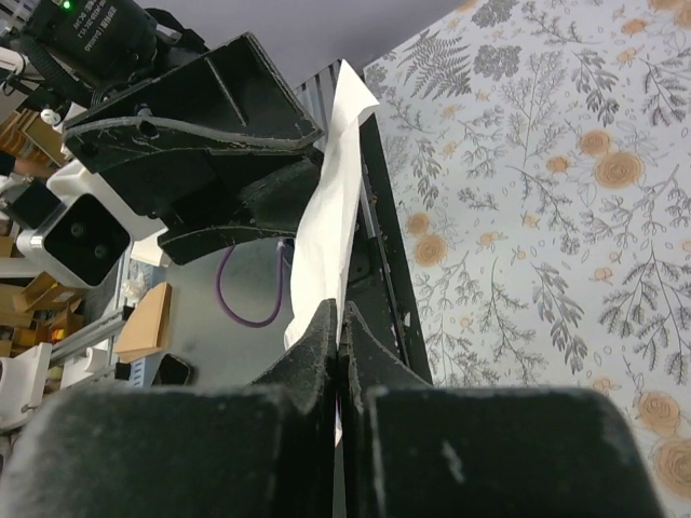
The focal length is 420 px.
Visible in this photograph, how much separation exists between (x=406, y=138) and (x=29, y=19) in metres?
0.435

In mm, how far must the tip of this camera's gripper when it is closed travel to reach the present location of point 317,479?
90

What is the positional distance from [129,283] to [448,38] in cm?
69.9

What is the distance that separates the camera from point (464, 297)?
45.0 cm

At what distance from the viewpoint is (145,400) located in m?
0.034

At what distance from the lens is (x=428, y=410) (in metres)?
0.033

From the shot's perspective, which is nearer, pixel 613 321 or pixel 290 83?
pixel 613 321

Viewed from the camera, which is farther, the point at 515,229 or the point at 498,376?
the point at 515,229

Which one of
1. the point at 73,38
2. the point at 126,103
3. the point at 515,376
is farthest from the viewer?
the point at 515,376

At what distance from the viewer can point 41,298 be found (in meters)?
2.443

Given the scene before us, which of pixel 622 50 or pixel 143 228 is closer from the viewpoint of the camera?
pixel 143 228

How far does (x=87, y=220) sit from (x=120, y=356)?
58.0cm

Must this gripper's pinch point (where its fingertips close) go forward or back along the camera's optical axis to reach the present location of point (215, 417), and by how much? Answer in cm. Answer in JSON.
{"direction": "back", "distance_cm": 11.7}

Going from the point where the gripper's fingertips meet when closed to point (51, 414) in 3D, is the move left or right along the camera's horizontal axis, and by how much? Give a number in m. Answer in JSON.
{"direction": "left", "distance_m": 0.021}

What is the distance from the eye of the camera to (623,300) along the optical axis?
1.207 feet

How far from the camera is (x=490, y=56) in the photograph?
21.38 inches

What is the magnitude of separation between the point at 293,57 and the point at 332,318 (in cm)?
69.1

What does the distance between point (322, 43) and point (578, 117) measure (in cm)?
42.8

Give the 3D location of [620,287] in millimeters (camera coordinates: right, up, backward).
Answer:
(246, -24, -373)

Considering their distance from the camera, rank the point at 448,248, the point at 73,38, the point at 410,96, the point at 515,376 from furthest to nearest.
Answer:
1. the point at 410,96
2. the point at 448,248
3. the point at 515,376
4. the point at 73,38

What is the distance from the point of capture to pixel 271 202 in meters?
0.230

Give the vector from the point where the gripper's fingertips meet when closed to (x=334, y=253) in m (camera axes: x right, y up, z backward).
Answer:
(-0.001, 0.020, -0.004)

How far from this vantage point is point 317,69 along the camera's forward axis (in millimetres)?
735

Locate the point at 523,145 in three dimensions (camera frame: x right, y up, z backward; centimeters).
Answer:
(20.2, 13.0, -47.4)

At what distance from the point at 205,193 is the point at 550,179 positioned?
1.186 feet

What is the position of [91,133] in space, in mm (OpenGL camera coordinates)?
(-111, 56, -185)

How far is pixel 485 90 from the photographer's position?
1.739 ft
